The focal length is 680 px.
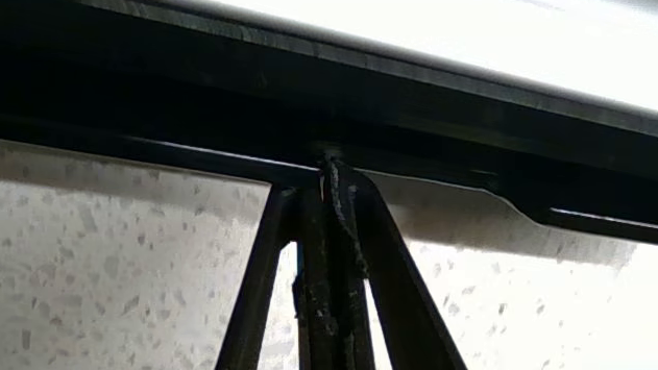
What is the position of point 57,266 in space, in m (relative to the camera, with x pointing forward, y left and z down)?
(0.168, 0.070, 0.021)

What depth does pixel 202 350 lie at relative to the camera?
0.627 ft

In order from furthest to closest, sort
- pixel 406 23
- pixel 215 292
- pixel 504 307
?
1. pixel 504 307
2. pixel 215 292
3. pixel 406 23

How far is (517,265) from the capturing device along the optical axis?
0.690 ft

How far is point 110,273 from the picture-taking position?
17.4cm

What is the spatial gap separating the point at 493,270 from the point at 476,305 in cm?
1.3

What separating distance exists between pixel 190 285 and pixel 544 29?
11.5cm

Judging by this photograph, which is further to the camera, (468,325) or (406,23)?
(468,325)

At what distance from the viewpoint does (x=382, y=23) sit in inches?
3.85

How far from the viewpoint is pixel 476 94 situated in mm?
102

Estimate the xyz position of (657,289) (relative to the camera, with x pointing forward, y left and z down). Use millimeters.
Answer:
(230, -106, 34)

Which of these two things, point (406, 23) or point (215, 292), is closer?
point (406, 23)

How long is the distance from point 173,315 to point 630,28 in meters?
0.130

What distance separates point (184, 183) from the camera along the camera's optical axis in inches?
6.76

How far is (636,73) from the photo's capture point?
0.115m

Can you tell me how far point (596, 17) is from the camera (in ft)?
0.355

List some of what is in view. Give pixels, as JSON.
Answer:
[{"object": "box", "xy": [15, 76]}]

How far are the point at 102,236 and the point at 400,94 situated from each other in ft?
0.327
